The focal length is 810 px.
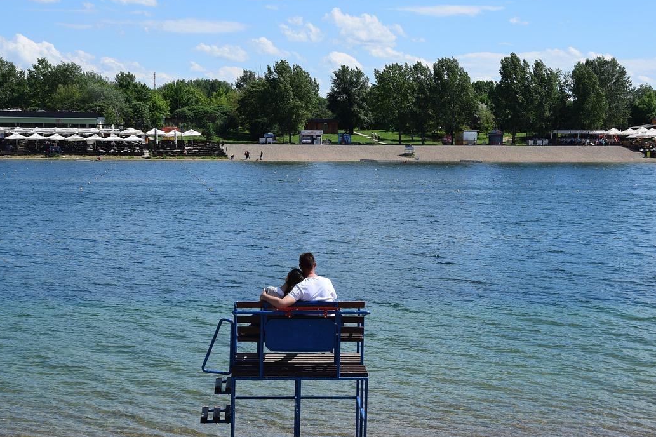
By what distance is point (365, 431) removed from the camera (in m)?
10.3

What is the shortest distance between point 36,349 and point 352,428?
24.0 feet

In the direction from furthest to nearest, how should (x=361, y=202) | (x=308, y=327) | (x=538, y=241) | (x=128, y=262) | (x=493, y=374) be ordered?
(x=361, y=202), (x=538, y=241), (x=128, y=262), (x=493, y=374), (x=308, y=327)

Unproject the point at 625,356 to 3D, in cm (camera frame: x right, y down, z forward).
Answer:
(581, 270, 1598)

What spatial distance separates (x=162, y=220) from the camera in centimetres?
4283

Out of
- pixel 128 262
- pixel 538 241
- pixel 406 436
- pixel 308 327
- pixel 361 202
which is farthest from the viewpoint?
pixel 361 202

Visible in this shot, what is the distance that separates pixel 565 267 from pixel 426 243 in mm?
7660

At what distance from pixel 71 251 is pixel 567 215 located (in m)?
31.1

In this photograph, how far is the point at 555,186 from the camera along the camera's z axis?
252 ft

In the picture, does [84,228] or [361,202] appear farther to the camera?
[361,202]

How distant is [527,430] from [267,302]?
14.8 feet

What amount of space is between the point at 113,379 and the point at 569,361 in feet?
27.9

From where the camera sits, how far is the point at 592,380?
566 inches

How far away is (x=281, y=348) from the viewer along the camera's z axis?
9648 mm

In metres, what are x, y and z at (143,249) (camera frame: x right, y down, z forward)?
(-7.27, 1.24, 31.68)

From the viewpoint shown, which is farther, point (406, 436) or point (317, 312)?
point (406, 436)

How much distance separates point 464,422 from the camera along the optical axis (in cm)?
1217

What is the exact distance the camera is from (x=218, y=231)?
38.5 meters

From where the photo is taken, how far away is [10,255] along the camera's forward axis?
29419 millimetres

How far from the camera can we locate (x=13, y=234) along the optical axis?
36.3 metres

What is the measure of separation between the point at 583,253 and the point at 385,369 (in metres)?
20.1

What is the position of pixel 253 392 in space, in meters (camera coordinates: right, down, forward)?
(-1.22, 2.85, 13.26)

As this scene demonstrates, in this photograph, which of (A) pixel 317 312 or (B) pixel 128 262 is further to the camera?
(B) pixel 128 262
